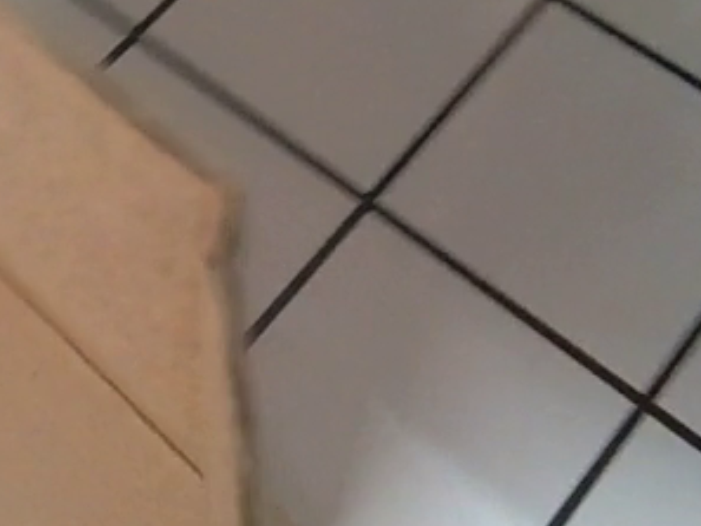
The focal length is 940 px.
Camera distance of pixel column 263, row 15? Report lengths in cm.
I'd estimate 31.9cm.
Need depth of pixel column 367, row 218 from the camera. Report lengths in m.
Depth: 0.295m.
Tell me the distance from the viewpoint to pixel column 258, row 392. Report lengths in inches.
I'd say 10.8in.
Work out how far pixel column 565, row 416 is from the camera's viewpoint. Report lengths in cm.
Pixel column 565, row 416 sits about 27.7cm away.
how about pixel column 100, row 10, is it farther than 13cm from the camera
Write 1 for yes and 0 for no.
1
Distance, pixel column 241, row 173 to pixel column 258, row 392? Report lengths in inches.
Close to 2.8in.
